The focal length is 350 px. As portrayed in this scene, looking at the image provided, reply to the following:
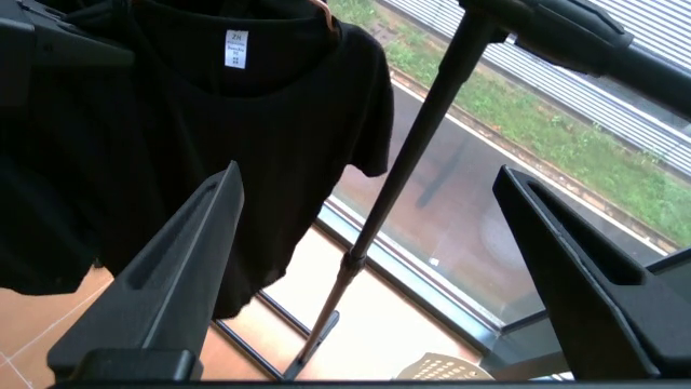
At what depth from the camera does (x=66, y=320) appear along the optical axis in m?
1.08

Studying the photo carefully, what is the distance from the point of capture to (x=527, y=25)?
0.16 meters

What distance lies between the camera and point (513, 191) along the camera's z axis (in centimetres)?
13.8

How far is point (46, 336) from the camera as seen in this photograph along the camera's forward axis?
1.05 meters

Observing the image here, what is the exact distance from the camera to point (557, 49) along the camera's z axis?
0.524 ft

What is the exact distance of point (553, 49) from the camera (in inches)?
6.34

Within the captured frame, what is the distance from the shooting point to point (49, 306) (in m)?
1.10
